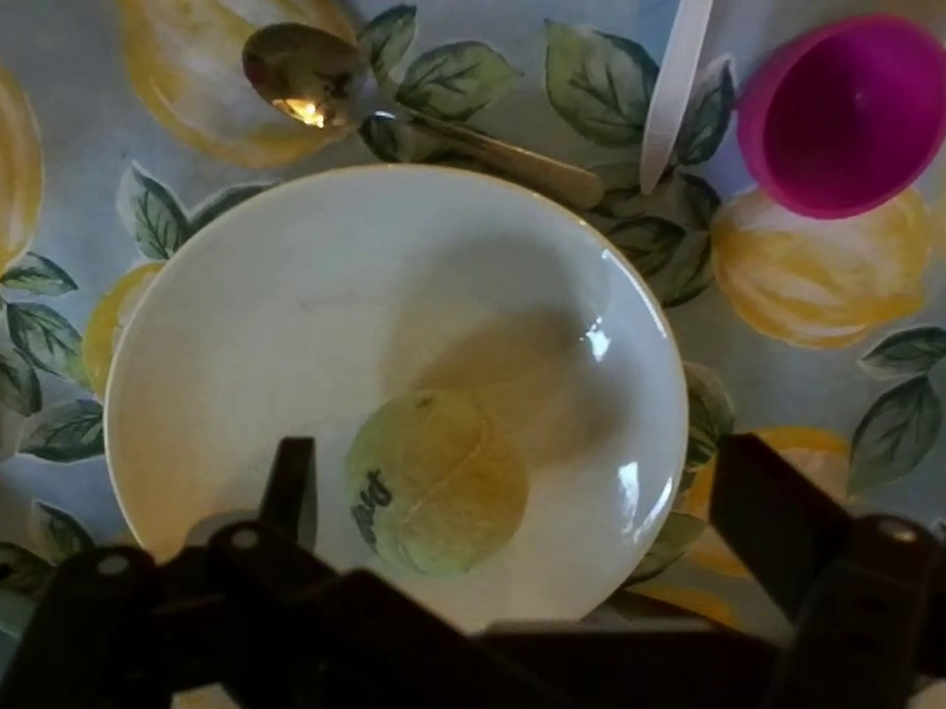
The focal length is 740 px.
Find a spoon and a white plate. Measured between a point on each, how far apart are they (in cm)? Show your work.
Spoon: at (308, 74), depth ≈ 23.5 cm
White plate: at (389, 280), depth ≈ 27.1 cm
Gap in the image plane ≈ 6.6 cm
Depth gap = 27.1 − 23.5 = 3.6 cm
Straight-line distance = √(gap in the image plane² + depth gap²) = √(6.6² + 3.6²) = 7.5 cm
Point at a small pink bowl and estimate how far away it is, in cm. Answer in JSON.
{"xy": [848, 97], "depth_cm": 24.1}
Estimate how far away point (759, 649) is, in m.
0.091
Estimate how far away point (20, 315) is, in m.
0.287
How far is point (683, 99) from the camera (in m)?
0.249
